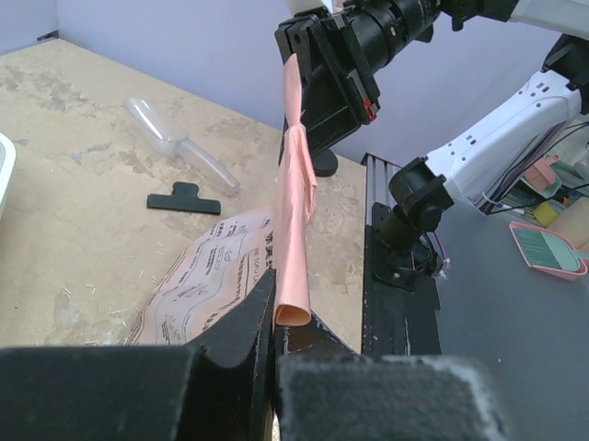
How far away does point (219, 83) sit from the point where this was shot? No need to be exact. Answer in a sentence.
Point (219, 83) sits about 31 inches away.

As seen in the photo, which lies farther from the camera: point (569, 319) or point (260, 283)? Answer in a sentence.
The more distant is point (569, 319).

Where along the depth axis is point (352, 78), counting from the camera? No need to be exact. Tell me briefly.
Estimated at 12 inches.

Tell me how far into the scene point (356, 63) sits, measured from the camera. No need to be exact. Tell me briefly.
11 inches.

